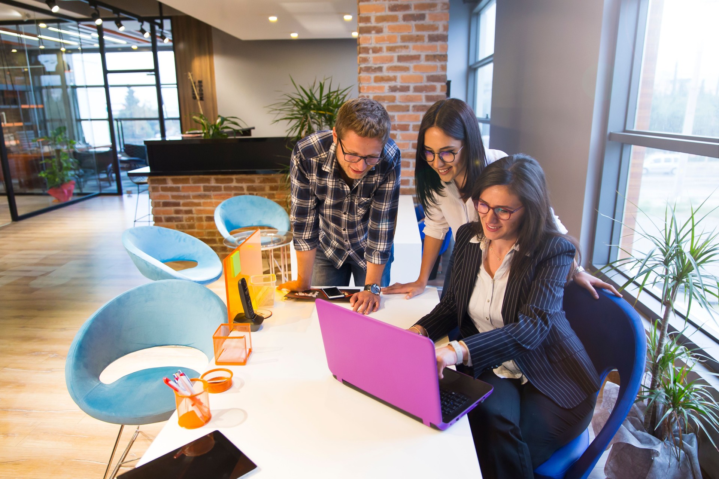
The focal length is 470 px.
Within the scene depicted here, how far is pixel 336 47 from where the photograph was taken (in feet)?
30.3

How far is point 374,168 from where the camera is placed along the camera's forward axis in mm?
1896

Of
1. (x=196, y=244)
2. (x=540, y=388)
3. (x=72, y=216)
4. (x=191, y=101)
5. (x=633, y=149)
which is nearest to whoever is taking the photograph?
(x=540, y=388)

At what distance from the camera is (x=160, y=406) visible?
5.70 feet

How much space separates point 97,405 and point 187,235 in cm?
167

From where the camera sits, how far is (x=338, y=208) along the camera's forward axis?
2043 millimetres

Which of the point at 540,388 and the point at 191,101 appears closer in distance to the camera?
the point at 540,388

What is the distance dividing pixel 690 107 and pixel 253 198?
9.91 ft

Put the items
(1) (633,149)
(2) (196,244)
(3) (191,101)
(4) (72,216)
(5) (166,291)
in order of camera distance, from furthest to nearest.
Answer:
(3) (191,101)
(4) (72,216)
(2) (196,244)
(1) (633,149)
(5) (166,291)

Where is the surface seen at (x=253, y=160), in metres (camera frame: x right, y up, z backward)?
(-1.19, 0.89, -5.25)

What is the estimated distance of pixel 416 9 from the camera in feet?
12.2

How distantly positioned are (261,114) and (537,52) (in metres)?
6.90

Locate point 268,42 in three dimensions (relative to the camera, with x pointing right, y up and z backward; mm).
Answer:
(-1820, 3928, -9289)

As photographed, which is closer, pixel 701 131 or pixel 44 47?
pixel 701 131

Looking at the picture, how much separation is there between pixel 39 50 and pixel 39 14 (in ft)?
1.80

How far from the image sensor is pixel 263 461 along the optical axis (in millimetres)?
1042

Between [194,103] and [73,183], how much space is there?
277 centimetres

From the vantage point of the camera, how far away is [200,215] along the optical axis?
17.6ft

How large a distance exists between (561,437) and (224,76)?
31.4 ft

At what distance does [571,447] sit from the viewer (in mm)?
1389

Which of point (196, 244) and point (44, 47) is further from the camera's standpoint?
point (44, 47)

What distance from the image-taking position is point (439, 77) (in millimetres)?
3830

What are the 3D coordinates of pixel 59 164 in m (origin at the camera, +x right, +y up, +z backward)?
(-5.14, 1.29, -7.97)
